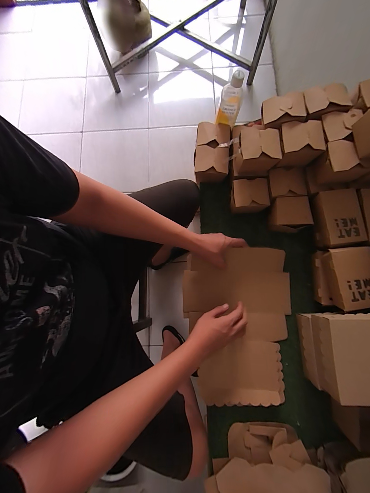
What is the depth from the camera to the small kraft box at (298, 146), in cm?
52.6
